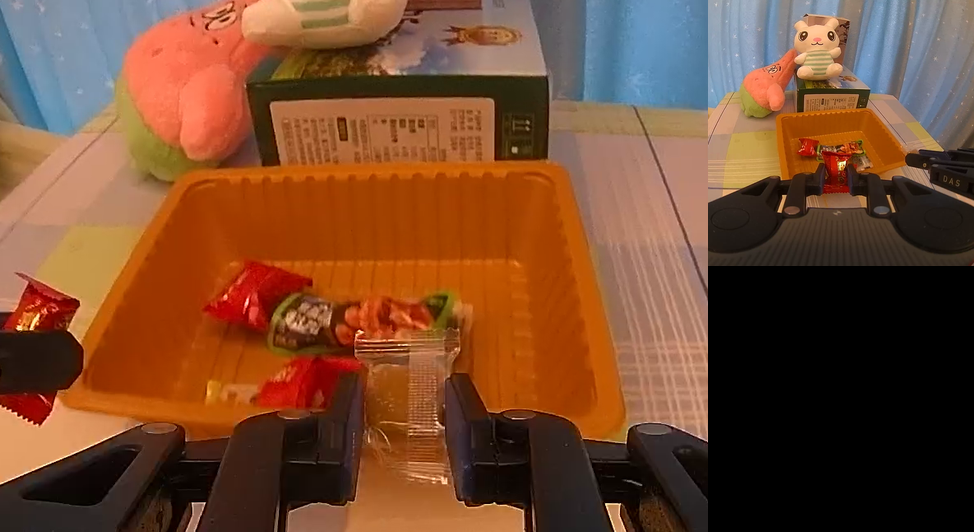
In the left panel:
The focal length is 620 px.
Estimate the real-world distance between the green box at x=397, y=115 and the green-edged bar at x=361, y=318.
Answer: about 13.9 cm
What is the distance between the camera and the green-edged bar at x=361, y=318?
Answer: about 33.8 cm
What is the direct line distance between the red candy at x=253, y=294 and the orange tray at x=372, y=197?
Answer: about 10.2 cm
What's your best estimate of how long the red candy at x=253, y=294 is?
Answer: about 5.0 cm
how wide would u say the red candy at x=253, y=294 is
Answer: about 3.6 cm
